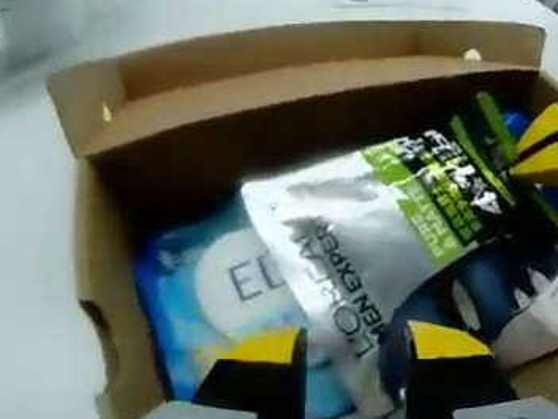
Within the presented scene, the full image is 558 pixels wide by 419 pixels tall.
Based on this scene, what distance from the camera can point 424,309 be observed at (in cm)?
13.0

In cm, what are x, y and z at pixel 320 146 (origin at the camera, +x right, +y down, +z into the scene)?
(2.0, -3.1, 16.3)

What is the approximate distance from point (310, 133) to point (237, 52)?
14.9 centimetres

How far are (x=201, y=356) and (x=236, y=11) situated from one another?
0.410 meters

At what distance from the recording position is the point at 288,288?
144mm

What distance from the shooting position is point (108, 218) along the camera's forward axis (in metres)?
0.128

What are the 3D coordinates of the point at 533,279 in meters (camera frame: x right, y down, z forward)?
(0.126, 0.040, 0.132)

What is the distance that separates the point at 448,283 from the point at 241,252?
96 mm

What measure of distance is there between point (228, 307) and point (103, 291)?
2.30 inches

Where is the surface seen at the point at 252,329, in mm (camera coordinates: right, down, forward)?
(-13, 51, 137)

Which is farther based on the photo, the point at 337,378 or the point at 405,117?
the point at 405,117

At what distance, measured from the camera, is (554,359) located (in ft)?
0.320

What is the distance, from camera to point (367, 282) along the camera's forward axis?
13.7 centimetres

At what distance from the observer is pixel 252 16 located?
0.379 m

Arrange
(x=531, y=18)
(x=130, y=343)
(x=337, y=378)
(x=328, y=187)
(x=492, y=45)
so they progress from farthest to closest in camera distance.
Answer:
(x=531, y=18), (x=492, y=45), (x=328, y=187), (x=337, y=378), (x=130, y=343)

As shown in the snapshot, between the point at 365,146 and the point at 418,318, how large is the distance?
0.094m

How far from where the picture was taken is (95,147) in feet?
0.412

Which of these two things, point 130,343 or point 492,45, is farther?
point 492,45

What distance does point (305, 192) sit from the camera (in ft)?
0.519

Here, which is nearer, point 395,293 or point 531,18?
point 395,293

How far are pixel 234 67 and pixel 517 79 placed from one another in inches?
8.82

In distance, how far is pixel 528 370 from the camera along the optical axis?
0.354 feet

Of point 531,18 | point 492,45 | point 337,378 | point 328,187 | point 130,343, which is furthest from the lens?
point 531,18
